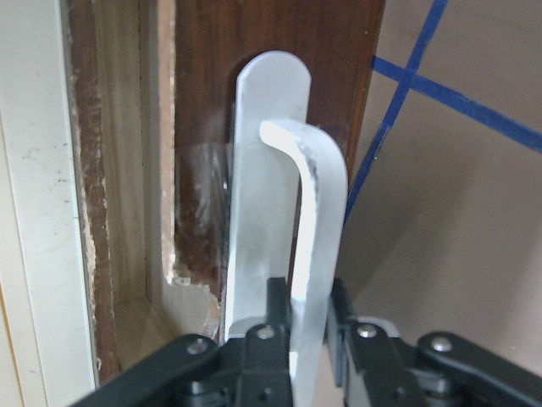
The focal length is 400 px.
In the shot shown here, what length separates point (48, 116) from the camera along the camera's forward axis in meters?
0.181

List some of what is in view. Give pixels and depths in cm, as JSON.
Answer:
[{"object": "bar", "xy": [318, 195], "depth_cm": 11.6}, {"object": "brown panel", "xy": [279, 35], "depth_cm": 12.4}]

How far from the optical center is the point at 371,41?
14.5 cm

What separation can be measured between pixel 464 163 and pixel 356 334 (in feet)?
0.608

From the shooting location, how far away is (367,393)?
8.1cm

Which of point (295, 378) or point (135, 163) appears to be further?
point (135, 163)

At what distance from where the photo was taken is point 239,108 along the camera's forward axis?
0.122 m

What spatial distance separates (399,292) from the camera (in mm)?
312

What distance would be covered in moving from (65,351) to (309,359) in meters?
0.160

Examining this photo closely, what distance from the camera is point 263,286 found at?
0.487 ft

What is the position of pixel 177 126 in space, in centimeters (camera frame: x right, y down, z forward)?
(-3.0, -2.3, 11.9)

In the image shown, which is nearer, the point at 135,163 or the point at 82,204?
the point at 82,204

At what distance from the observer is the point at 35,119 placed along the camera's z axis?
179mm

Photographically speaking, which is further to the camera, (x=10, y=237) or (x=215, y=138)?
(x=10, y=237)

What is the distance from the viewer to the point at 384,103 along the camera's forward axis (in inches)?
11.50

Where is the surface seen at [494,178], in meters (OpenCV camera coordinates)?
(0.133, -0.014, 0.241)

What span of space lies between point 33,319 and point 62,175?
81 mm

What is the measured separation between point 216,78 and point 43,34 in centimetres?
10.2
